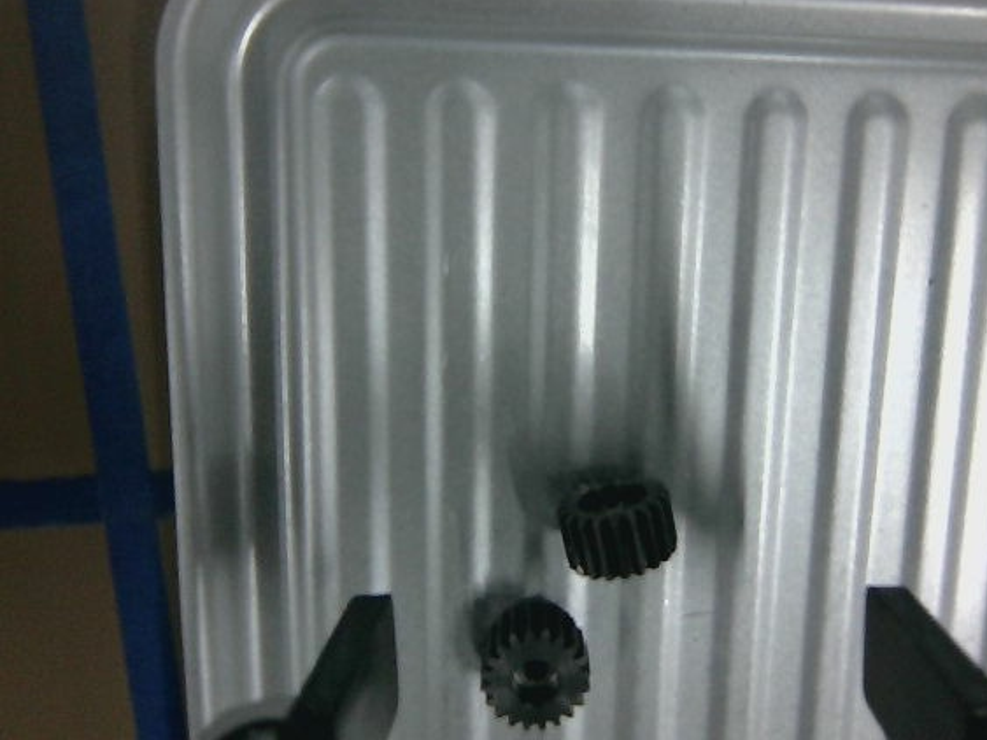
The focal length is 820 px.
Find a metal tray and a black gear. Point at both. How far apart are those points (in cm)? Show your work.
Metal tray: pixel (982, 248), depth ≈ 17.0 cm
Black gear: pixel (612, 526), depth ≈ 15.4 cm
Difference in the image plane ≈ 9.5 cm
Depth difference = 17.0 − 15.4 = 1.6 cm
Straight-line distance = √(difference in the image plane² + depth difference²) = √(9.5² + 1.6²) = 9.6 cm
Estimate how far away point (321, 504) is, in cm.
16.7
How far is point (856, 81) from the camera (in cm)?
16.3
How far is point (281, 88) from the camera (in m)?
0.153
